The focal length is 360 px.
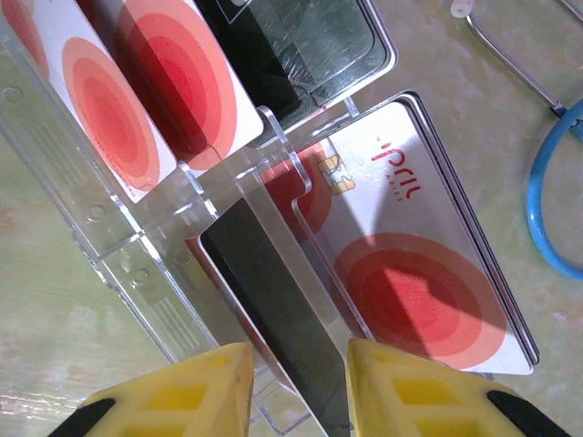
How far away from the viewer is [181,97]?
4.26 inches

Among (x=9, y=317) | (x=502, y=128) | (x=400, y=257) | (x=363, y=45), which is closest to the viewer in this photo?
(x=363, y=45)

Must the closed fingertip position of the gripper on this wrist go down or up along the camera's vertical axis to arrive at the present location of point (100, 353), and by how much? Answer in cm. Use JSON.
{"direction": "down", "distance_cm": 3.0}

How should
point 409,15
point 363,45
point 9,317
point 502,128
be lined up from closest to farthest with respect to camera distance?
1. point 363,45
2. point 9,317
3. point 409,15
4. point 502,128

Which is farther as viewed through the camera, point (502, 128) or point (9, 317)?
point (502, 128)

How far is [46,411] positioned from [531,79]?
34.4 centimetres

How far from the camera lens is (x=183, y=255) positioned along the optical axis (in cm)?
18.0

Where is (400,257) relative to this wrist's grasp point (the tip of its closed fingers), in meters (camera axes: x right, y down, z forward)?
(0.030, -0.025, 0.012)

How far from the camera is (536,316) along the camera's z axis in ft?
0.83

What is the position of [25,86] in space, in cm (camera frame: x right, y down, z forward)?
(-12.1, -6.0, 15.8)

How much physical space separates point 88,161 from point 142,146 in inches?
2.71

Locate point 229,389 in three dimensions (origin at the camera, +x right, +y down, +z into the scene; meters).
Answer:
(-0.013, 0.033, 0.068)

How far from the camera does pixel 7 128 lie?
0.515ft

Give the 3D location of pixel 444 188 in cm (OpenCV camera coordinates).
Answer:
(3.8, -0.8, 8.8)

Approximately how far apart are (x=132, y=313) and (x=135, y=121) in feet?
0.34

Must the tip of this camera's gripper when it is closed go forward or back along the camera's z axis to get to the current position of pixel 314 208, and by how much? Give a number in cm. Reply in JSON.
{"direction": "forward", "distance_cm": 2.0}

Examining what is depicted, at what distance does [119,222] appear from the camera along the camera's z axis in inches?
6.76

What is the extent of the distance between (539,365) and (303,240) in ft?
0.80

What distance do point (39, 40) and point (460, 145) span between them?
222 millimetres

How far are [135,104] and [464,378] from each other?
0.11m

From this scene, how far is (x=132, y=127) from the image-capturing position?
0.377 feet

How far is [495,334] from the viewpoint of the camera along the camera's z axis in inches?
3.94

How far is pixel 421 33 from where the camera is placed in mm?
215

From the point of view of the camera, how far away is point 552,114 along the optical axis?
0.25 meters

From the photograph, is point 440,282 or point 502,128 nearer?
point 440,282

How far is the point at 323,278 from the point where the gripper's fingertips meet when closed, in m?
0.04
